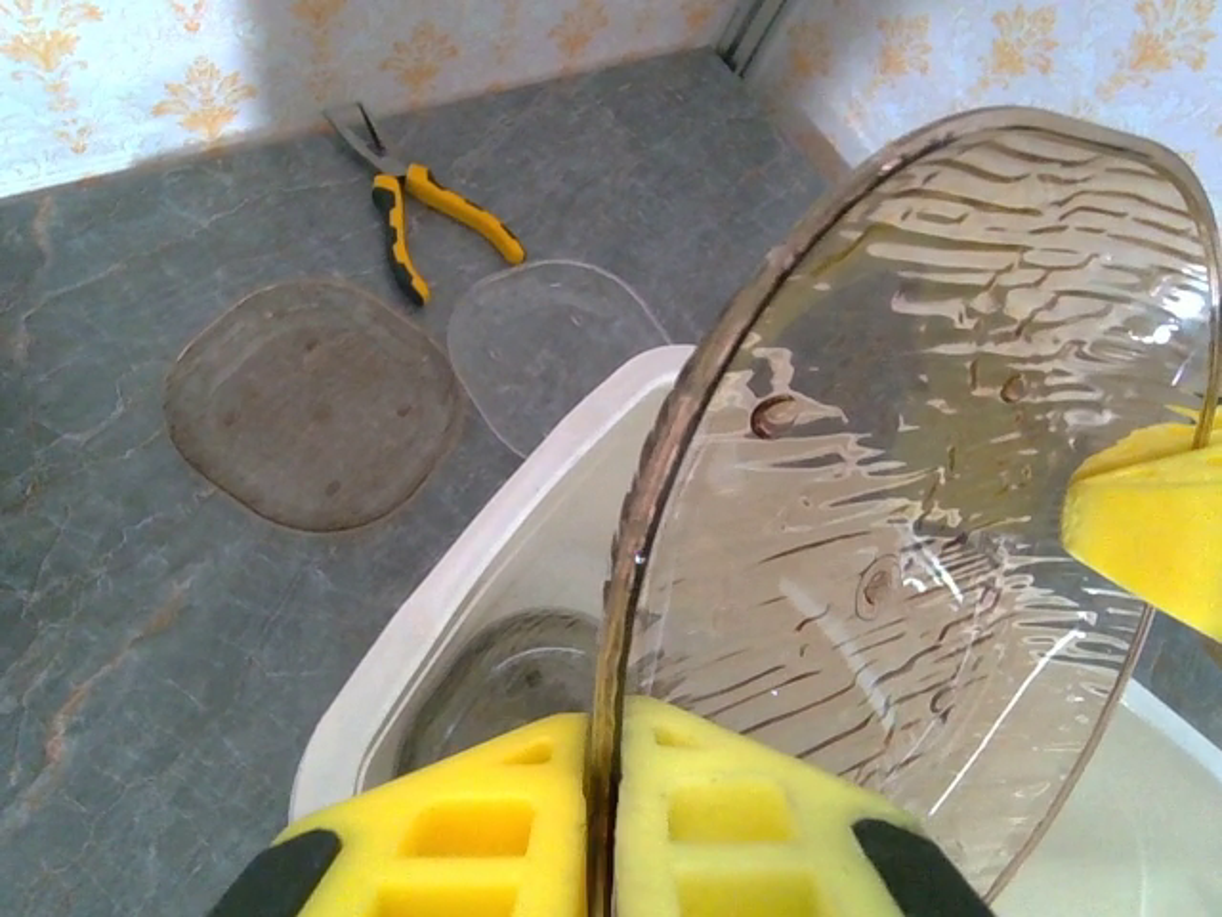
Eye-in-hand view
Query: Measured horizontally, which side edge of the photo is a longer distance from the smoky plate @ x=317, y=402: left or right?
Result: Right.
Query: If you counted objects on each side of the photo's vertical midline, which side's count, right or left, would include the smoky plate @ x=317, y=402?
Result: Left.
